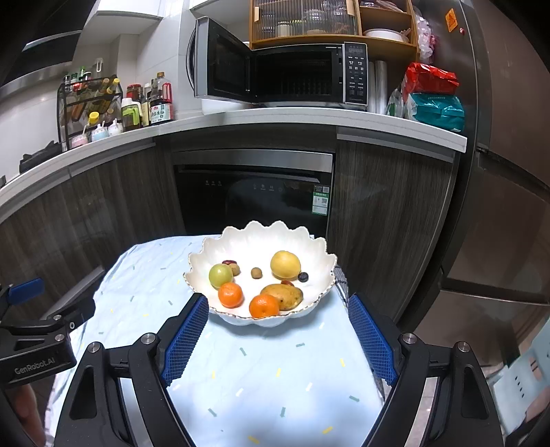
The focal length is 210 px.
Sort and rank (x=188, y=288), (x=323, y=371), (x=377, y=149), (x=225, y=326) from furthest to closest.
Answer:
(x=377, y=149)
(x=188, y=288)
(x=225, y=326)
(x=323, y=371)

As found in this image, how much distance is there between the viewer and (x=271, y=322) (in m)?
0.284

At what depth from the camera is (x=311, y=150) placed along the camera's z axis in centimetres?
51.7

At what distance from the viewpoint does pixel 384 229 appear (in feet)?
1.781

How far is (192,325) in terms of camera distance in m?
0.090

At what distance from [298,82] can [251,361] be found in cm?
86.0

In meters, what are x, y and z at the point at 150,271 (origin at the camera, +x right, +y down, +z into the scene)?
(-0.313, 0.086, 0.449)

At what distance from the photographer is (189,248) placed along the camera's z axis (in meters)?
0.538

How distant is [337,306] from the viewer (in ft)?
1.193

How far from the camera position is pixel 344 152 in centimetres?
48.7

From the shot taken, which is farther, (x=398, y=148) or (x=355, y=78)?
(x=355, y=78)

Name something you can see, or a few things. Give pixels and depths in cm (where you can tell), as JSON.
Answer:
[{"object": "green apple", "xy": [221, 275], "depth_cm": 38.9}, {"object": "brownish mango", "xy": [282, 296], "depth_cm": 34.8}, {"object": "white scalloped bowl", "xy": [261, 237], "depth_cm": 50.6}, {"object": "fridge", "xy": [509, 172]}, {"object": "built-in dishwasher", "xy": [254, 196], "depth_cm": 65.3}, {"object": "yellow fruit", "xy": [285, 264], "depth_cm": 40.8}]

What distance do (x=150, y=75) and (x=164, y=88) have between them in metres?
0.246

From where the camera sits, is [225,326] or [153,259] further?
[153,259]

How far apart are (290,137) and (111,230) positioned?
649mm

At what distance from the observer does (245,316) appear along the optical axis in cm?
34.8

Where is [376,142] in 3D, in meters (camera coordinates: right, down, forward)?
(0.239, -0.229, 0.438)

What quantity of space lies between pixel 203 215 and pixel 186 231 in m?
0.153
